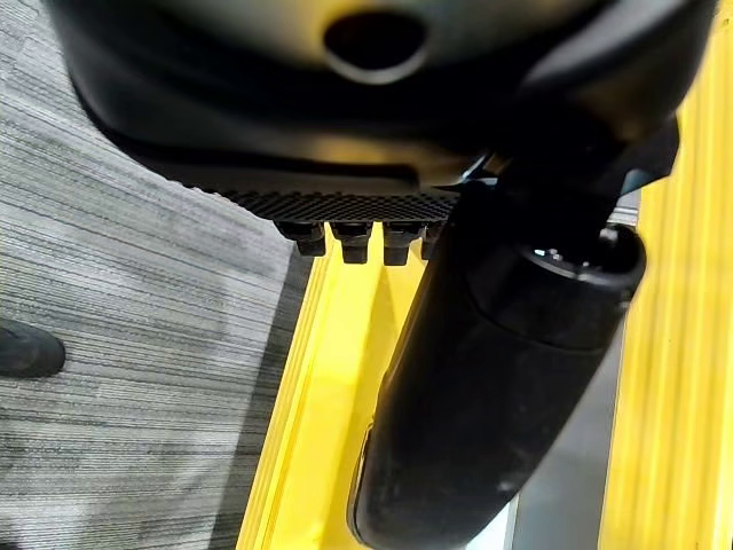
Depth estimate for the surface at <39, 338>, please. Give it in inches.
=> roughly 15.7 in
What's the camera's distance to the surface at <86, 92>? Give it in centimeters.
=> roughly 4.9 cm
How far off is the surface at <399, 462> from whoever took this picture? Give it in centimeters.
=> roughly 8.1 cm
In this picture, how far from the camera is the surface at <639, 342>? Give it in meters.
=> roughly 0.210 m
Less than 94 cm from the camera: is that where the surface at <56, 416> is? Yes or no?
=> yes
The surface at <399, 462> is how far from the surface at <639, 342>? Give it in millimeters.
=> roughly 199 mm
